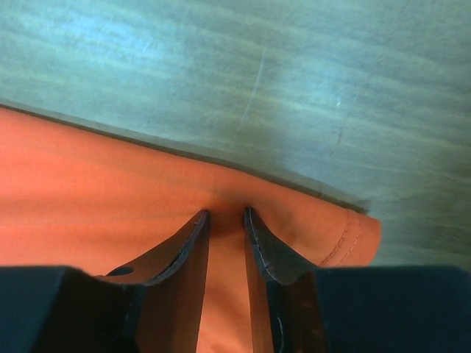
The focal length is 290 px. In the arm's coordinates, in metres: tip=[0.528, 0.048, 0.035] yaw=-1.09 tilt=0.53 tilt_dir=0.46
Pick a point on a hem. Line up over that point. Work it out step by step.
Hem: pixel (345, 239)
Going straight down, the gripper lands at: (226, 216)
Offset right in the image ≈ 0.060 m
Offset up in the image ≈ -0.012 m
Image right, in the arm's axes = (cos(yaw), sin(yaw)) = (cos(-1.09), sin(-1.09)) = (0.462, -0.887)
Image up, in the arm's axes = (-sin(yaw), cos(yaw)) = (0.887, 0.462)
Move = offset right × image right + offset up × image up = 0.060 × (0.462, -0.887) + (-0.012) × (0.887, 0.462) = (0.017, -0.059) m
Target = tip + move = (0.528, 0.048) + (0.017, -0.059) = (0.545, -0.011) m
Length of the move = √(0.017² + (-0.059)²) = 0.061 m
Lined up to begin with (within 0.02 m)? 0.061 ≥ 0.02, so no
